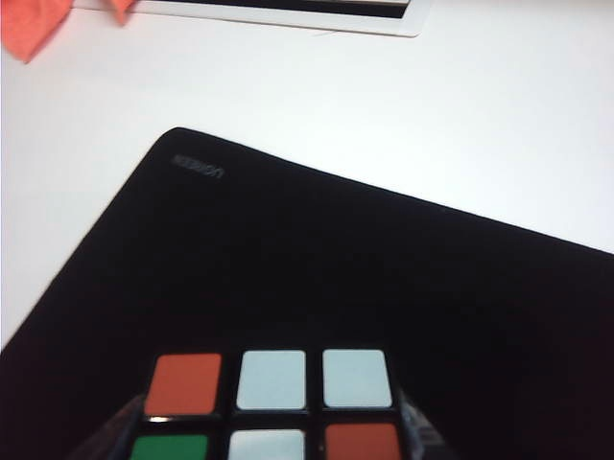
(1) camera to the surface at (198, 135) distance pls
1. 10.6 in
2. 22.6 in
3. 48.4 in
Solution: 1
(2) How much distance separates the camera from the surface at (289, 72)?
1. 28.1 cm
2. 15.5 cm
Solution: 1
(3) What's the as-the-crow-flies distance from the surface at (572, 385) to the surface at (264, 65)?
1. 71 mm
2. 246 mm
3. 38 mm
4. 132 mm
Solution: 2
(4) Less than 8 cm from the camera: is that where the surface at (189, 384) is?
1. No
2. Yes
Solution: 1
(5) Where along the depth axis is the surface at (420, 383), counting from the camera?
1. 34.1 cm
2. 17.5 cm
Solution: 2
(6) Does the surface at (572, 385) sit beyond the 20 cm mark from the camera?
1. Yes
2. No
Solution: 2
